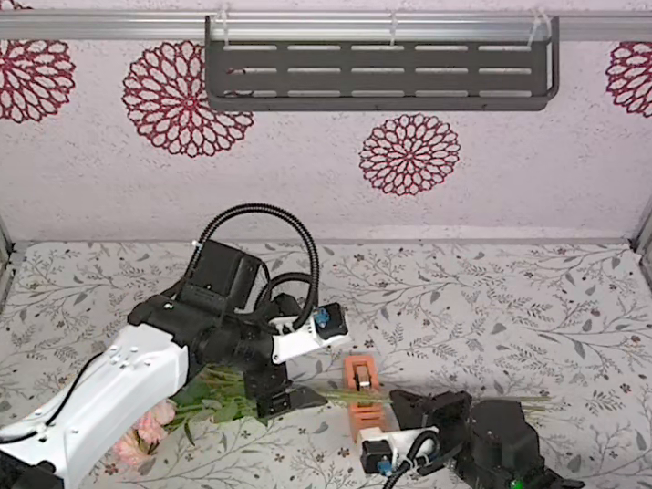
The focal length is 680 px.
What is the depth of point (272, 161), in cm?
115.1
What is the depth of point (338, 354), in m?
1.085
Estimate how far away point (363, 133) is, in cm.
112.1
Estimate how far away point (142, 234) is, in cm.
125.9
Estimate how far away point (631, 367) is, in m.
1.072
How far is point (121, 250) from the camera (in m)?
1.231
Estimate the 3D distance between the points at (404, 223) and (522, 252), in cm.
21.8
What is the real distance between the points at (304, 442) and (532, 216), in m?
0.622
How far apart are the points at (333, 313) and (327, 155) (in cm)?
49.8
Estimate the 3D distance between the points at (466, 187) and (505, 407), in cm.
59.5
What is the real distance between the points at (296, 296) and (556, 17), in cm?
56.7
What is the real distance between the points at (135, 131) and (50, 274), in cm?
30.3
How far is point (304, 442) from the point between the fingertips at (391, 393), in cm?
17.1
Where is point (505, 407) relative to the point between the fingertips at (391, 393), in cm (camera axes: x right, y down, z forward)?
9.3, -0.8, -17.9
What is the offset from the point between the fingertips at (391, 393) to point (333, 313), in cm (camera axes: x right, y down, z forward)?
-8.6, -10.6, -16.4
